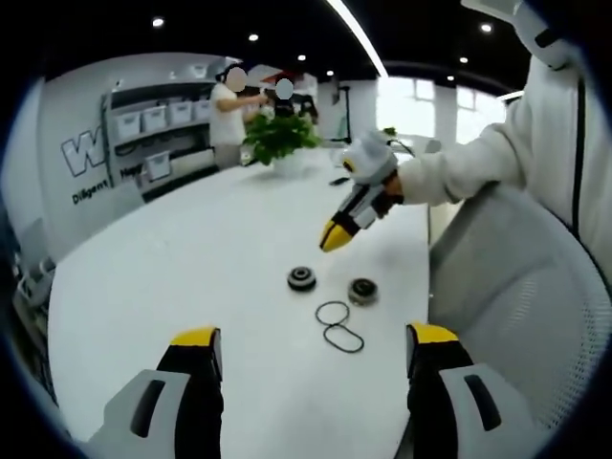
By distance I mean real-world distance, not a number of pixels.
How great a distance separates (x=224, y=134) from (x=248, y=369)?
165.0 centimetres

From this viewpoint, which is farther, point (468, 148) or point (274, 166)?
point (274, 166)

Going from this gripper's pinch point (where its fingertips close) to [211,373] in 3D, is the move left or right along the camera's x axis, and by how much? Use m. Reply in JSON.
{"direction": "left", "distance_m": 0.046}

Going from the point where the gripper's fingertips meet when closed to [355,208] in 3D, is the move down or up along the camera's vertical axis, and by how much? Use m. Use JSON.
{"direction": "up", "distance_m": 0.098}

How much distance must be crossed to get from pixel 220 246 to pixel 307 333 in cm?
28.4

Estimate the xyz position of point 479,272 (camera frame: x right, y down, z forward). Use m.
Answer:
(0.239, 0.053, 0.212)

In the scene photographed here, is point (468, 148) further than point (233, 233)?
No

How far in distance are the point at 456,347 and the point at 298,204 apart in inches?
22.13

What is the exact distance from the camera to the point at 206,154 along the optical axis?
7.515 ft

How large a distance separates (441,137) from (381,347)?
16.869ft

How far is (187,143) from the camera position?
7.192ft

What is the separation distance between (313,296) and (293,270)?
0.05 metres

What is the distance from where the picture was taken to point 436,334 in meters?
0.08

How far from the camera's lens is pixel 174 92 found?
157.5 cm

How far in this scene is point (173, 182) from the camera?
1.91m

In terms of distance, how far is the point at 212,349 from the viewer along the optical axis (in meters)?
0.08

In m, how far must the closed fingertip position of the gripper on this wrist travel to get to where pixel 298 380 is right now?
0.12

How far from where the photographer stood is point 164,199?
32.19 inches

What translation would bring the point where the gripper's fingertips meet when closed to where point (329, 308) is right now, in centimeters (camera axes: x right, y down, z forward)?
(2.1, 4.2, 15.0)

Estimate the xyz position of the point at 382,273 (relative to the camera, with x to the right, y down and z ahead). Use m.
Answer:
(0.119, 0.065, 0.319)

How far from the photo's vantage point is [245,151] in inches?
53.04

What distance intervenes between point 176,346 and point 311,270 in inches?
9.75

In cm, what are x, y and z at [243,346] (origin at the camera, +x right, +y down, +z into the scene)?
(-8.4, 13.8, 21.4)

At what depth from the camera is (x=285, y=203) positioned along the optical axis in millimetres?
618

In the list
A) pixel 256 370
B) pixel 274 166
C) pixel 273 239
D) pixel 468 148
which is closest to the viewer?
pixel 256 370

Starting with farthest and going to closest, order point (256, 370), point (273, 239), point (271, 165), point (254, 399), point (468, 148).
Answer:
point (271, 165), point (273, 239), point (468, 148), point (256, 370), point (254, 399)

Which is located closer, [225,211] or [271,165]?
[225,211]
